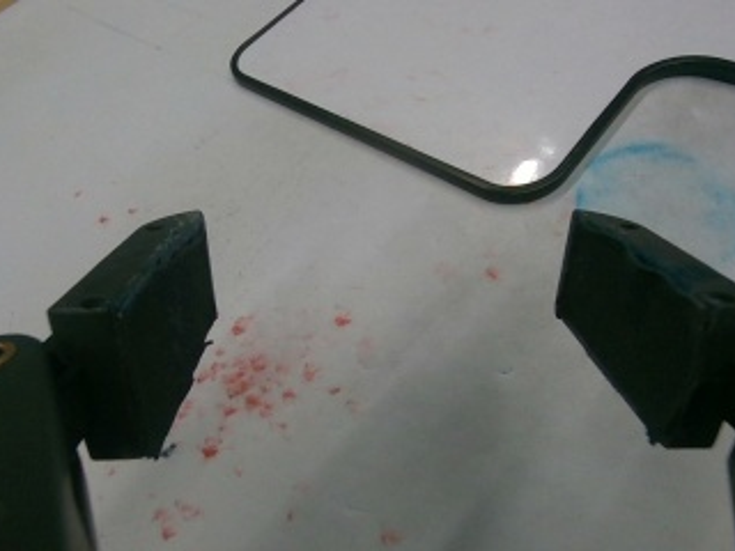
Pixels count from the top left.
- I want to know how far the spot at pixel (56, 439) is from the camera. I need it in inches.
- 2.2 inches.
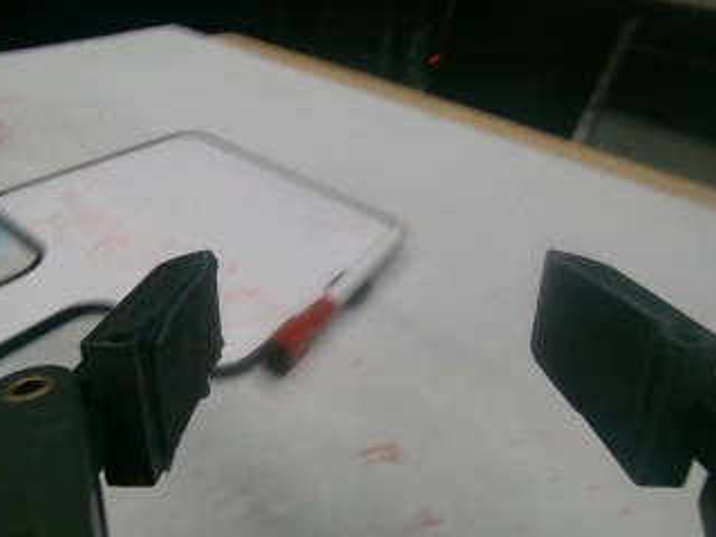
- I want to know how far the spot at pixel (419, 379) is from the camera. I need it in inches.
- 8.1 inches.
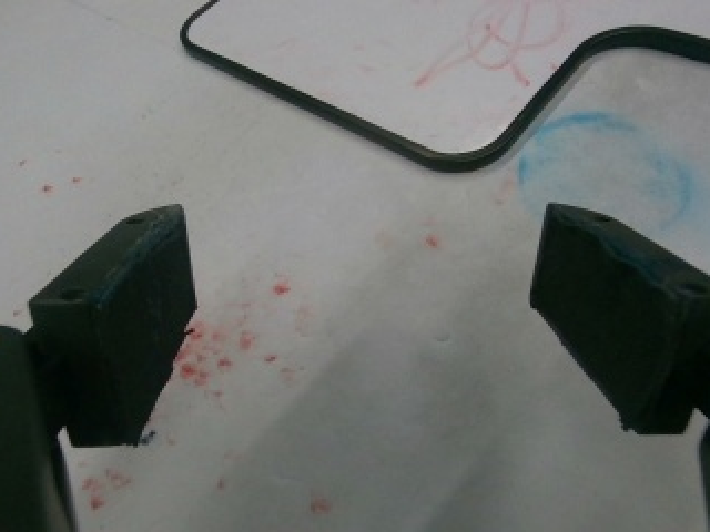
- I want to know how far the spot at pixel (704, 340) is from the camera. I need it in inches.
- 2.9 inches.
